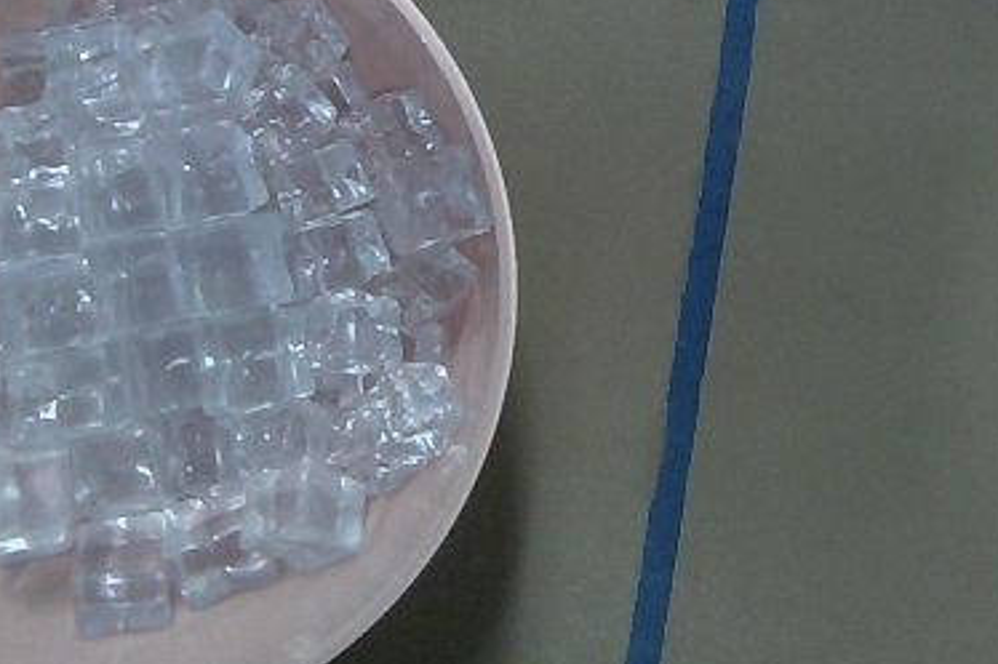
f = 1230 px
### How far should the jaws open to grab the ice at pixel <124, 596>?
I'd put it at 2.2 centimetres.

